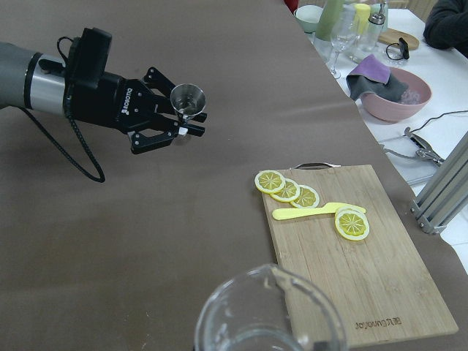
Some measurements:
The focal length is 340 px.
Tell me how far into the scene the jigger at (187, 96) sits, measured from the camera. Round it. about 52 cm
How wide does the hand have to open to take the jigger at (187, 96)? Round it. about 5 cm
